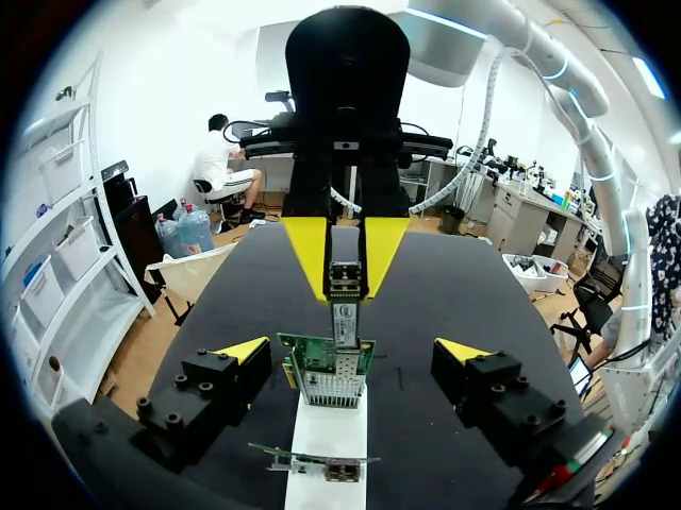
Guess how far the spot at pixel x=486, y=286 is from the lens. about 0.417 m
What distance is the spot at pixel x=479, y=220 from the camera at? about 2.074 m
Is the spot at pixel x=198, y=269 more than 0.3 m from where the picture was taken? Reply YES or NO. YES
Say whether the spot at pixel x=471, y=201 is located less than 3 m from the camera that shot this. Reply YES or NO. YES
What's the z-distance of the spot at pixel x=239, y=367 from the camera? about 0.070 m
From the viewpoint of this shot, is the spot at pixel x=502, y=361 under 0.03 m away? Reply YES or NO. NO
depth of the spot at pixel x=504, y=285 about 0.421 m
